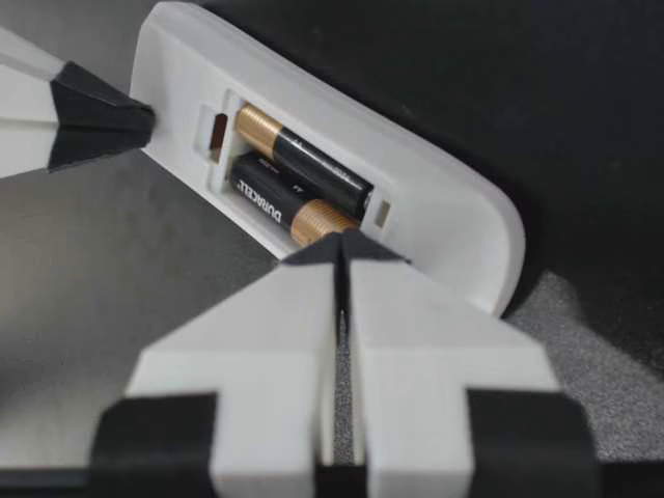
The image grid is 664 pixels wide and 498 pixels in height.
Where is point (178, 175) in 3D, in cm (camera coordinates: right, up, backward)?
(-4.7, 2.6, -20.8)

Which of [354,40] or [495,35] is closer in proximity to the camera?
[495,35]

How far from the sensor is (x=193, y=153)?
200mm

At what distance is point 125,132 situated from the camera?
7.94 inches

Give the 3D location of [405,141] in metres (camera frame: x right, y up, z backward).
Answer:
(0.019, 0.029, -0.164)

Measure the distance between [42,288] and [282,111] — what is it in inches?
9.00

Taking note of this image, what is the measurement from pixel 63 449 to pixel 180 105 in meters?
0.250

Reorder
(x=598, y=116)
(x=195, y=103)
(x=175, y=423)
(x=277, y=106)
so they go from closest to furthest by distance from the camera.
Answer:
1. (x=175, y=423)
2. (x=598, y=116)
3. (x=277, y=106)
4. (x=195, y=103)

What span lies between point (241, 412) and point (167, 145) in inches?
6.31

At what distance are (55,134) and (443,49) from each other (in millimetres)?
111

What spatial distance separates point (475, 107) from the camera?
0.529 ft

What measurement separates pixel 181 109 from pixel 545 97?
0.349 ft

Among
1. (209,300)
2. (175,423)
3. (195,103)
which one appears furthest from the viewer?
(209,300)

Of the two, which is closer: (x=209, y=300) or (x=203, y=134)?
(x=203, y=134)

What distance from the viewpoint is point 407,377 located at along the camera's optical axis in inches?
2.56

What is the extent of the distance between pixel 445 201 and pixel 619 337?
0.050 meters

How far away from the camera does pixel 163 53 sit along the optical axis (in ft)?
0.653

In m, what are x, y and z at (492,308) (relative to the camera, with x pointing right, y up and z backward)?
(0.039, -0.012, -0.158)

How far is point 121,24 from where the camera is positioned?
25.0 centimetres

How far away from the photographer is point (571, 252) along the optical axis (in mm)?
153

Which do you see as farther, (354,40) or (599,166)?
(354,40)

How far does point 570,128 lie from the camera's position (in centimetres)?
14.7

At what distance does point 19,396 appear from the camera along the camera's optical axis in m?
0.397
